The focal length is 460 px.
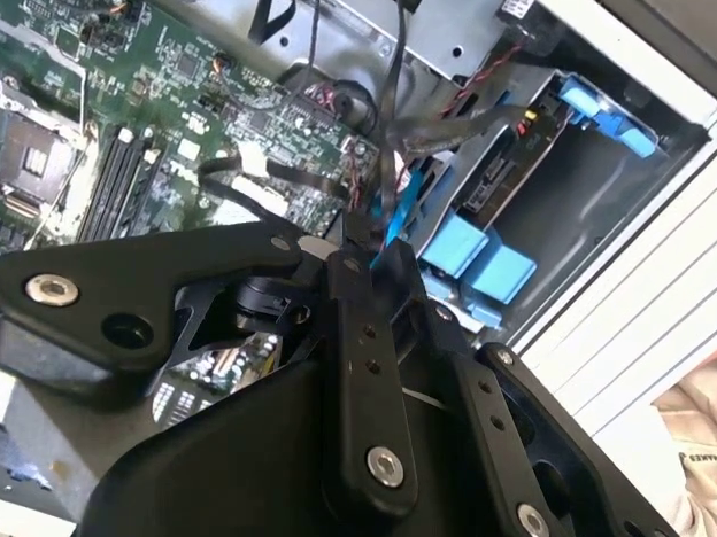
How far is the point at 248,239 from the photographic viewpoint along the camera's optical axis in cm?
10.4

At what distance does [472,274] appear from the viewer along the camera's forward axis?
0.761 ft

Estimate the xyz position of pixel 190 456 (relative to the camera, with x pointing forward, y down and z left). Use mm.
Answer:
(61, 25, 23)

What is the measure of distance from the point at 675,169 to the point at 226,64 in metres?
0.259

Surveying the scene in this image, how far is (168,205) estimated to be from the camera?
350 mm

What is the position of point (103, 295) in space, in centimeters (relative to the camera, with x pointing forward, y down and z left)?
(7.0, 0.4, 4.0)

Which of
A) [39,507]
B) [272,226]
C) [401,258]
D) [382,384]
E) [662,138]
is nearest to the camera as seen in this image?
[382,384]

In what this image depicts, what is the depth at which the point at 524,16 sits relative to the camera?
0.613 ft

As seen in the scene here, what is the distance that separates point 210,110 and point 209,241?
0.839ft

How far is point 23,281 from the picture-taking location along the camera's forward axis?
6.5 cm

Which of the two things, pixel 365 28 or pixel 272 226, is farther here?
pixel 365 28

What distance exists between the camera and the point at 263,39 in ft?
0.870

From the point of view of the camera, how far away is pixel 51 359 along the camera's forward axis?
62mm

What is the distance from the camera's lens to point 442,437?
84 millimetres

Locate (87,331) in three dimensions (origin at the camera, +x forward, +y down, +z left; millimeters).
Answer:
(64, 9, 38)

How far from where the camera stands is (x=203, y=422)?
0.217ft

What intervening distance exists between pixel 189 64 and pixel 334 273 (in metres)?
0.264

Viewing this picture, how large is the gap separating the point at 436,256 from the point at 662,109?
11.1 centimetres

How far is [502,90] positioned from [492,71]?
0.058ft

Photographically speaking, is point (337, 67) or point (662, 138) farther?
point (337, 67)

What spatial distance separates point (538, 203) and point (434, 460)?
235mm

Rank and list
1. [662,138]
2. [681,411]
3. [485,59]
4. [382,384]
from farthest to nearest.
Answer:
1. [681,411]
2. [485,59]
3. [662,138]
4. [382,384]
